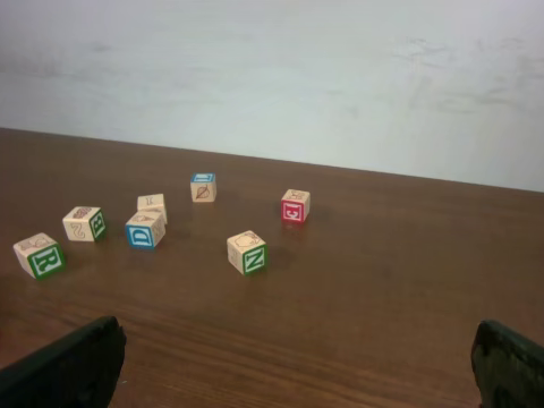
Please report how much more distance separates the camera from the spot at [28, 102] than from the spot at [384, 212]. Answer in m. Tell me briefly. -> Roughly 0.27m.
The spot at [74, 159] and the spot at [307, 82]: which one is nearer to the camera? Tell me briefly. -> Pretty sure it's the spot at [307, 82].
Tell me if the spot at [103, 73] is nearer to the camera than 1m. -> Yes.
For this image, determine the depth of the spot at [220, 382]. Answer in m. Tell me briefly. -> I'd estimate 0.27m.
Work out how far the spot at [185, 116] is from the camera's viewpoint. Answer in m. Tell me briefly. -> About 0.67m from the camera.
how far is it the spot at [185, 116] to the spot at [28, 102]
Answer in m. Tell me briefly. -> approx 0.35m
